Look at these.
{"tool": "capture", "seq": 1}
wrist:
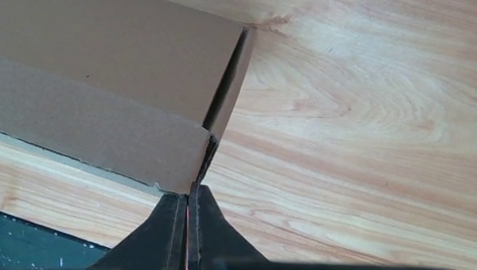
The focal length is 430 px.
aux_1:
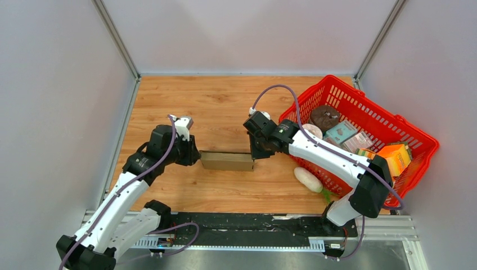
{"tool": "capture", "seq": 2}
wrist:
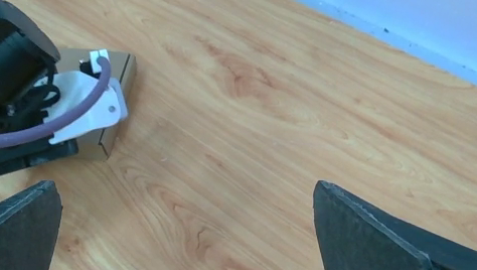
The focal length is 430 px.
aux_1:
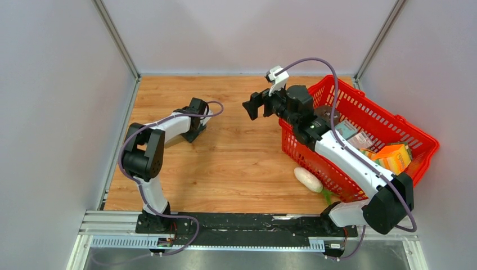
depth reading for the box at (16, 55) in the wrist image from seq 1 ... 14.1 cm
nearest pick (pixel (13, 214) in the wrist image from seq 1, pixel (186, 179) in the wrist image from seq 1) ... Pixel (186, 179) in the wrist image from seq 1
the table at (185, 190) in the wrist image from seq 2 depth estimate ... 46.4 cm
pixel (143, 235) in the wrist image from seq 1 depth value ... 9.5 cm
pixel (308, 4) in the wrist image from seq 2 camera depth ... 60.8 cm
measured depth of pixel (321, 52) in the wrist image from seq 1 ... 26.1 cm
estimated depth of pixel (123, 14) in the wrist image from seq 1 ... 21.3 cm
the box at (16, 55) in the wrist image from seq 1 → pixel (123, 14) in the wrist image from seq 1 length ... 8.2 cm
